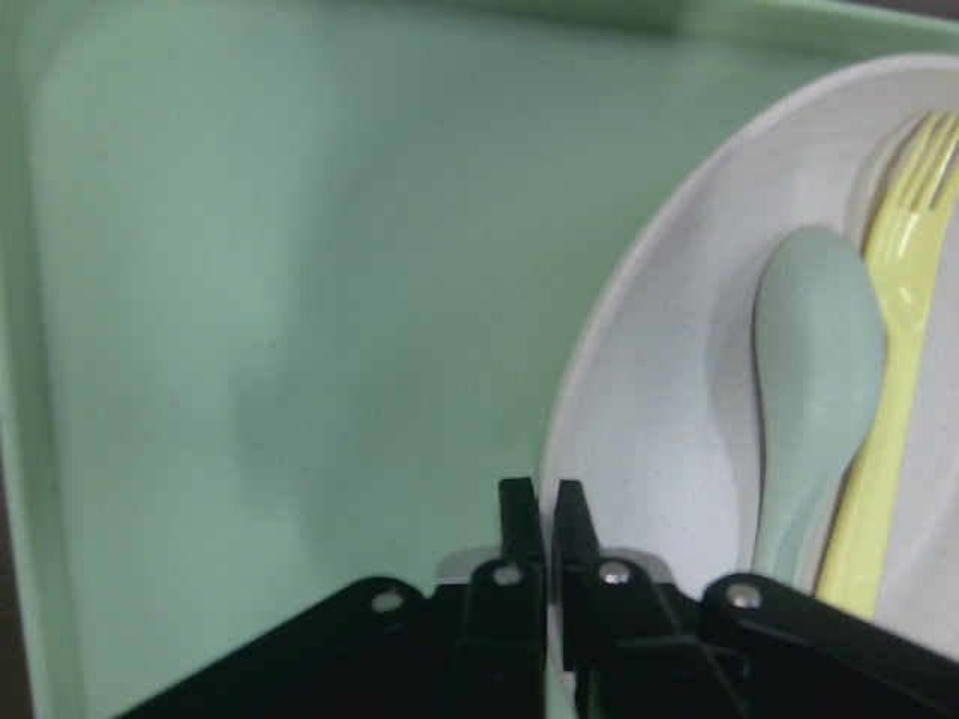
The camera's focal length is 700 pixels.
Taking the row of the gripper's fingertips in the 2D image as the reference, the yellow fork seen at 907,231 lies above it.
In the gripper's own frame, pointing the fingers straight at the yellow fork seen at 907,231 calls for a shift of 10 cm to the right and 6 cm up.
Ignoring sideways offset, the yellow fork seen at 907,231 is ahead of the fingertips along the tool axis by 6 cm.
